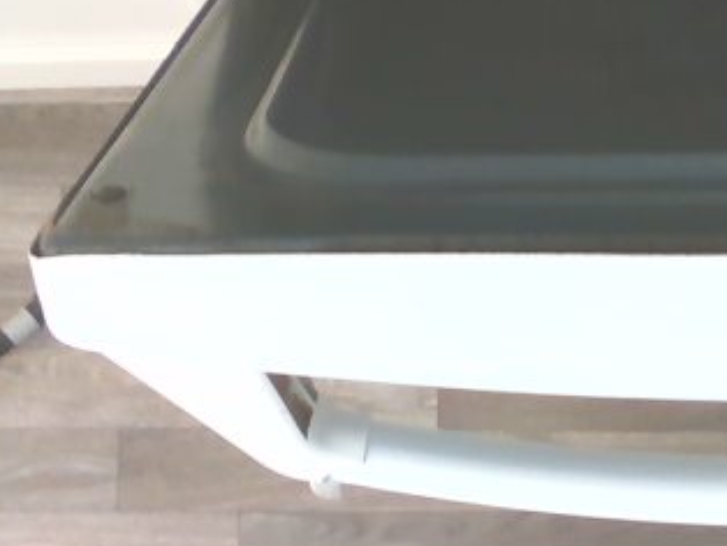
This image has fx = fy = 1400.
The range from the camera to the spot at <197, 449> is 112.0 cm.
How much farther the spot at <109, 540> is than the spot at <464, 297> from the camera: 77.3 cm.
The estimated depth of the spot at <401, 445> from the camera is 45.5 cm.
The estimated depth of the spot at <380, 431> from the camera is 46.0 cm.
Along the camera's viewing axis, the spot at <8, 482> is 113.7 cm out.
